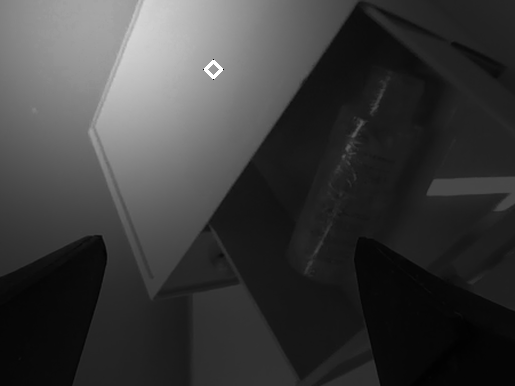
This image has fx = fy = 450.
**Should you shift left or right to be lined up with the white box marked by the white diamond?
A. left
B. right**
A

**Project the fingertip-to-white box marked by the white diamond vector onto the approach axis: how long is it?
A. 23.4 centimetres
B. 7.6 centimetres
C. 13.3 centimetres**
C

